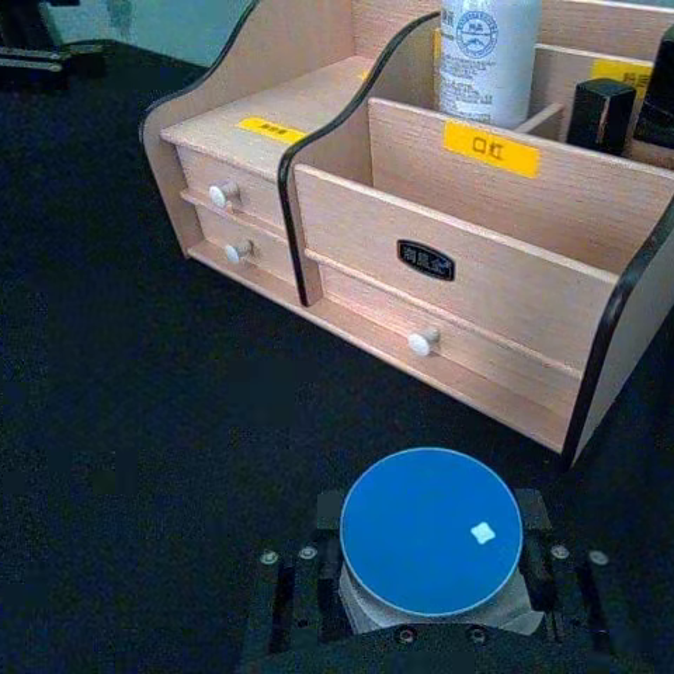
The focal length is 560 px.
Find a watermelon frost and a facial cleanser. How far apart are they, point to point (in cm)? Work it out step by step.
Watermelon frost: pixel (431, 531), depth ~ 13.9 cm
Facial cleanser: pixel (489, 56), depth ~ 24.1 cm
Gap in the image plane ~ 17.4 cm
Depth gap = 24.1 - 13.9 = 10.2 cm
Distance = sqrt(gap in the image plane**2 + depth gap**2) = sqrt(17.4**2 + 10.2**2) = 20.2 cm
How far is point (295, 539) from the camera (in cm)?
22.1
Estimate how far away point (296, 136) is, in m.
0.303
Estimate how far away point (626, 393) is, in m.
0.268
